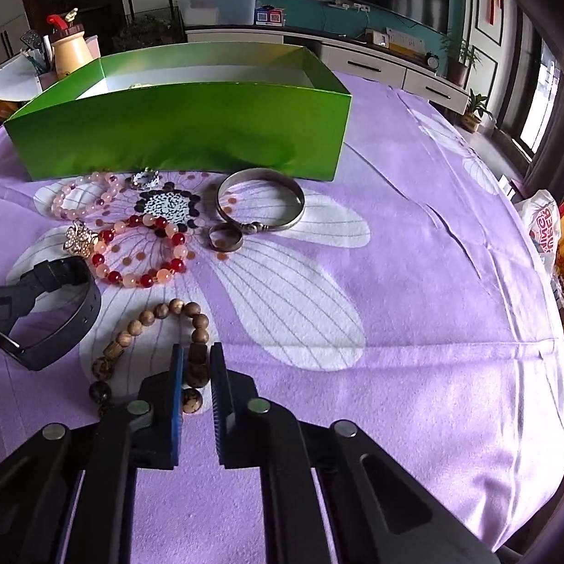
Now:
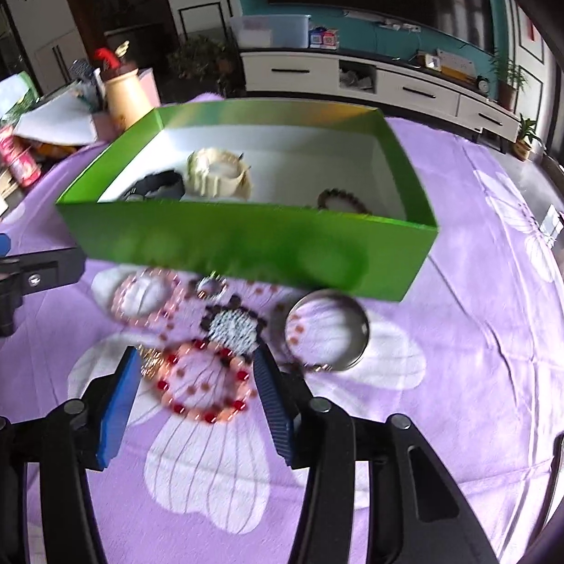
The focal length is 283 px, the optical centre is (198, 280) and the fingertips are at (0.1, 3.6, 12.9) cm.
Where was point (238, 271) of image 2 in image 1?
[171, 165]
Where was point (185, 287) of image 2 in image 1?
[121, 183]
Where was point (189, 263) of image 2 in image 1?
[125, 166]
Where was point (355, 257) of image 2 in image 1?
[280, 135]
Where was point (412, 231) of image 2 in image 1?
[326, 98]
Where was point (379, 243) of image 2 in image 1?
[299, 114]
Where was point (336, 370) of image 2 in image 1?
[274, 229]
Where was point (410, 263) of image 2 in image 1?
[332, 134]
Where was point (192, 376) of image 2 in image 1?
[127, 249]
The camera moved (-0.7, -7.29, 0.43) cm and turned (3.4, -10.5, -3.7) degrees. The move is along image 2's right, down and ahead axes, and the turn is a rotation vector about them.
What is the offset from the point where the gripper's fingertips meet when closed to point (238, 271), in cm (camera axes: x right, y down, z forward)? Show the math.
In image 1: (171, 165)
Lens distortion: too large to triangulate
Depth ≈ 20.3 cm
Right of the camera = (x − centre x) × depth / focal length = (238 − 198) × 20.3 / 283 = 2.9 cm
Down from the camera = (y − centre y) × depth / focal length = (271 − 280) × 20.3 / 283 = -0.6 cm
From the fingertips = (right, down, depth) − fingertips = (2.9, -0.6, 20.3) − (0.1, 3.6, 12.9) = (2.8, -4.2, 7.4) cm
Would the fingertips close on that exact spot? no
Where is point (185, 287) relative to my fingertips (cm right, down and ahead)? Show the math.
In image 1: (121, 183)
Lens distortion: too large to triangulate
Depth ≈ 21.8 cm
Right of the camera = (x − centre x) × depth / focal length = (185 − 198) × 21.8 / 283 = -1.0 cm
Down from the camera = (y − centre y) × depth / focal length = (287 − 280) × 21.8 / 283 = 0.5 cm
From the fingertips = (right, down, depth) − fingertips = (-1.0, 0.5, 21.8) − (0.1, 3.6, 12.9) = (-1.1, -3.1, 8.9) cm
Would the fingertips close on that exact spot? no
